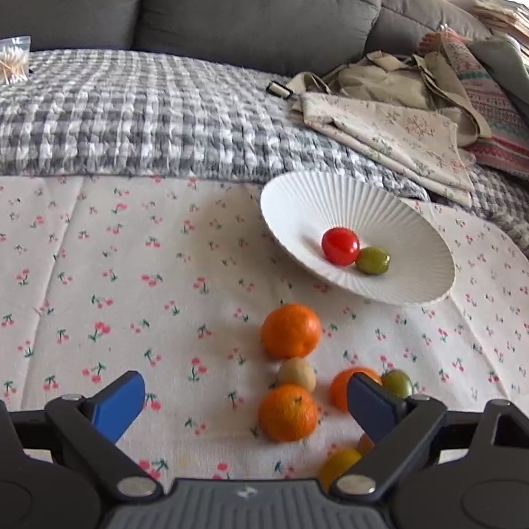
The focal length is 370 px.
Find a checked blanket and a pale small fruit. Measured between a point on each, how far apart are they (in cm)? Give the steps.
Checked blanket: pixel (131, 113), depth: about 41.3 cm
Pale small fruit: pixel (297, 374), depth: about 24.5 cm
Offset in the image plane: about 32.8 cm
Depth offset = 41.3 - 24.5 = 16.8 cm
Total distance = sqrt(offset in the image plane^2 + depth offset^2) = sqrt(32.8^2 + 16.8^2) = 36.9 cm
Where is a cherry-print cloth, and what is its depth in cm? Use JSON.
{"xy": [51, 304], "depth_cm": 26.6}
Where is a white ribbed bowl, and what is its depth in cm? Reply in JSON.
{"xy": [396, 213], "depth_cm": 41.8}
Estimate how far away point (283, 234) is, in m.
0.340
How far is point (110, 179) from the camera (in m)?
0.397
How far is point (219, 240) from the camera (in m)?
0.359
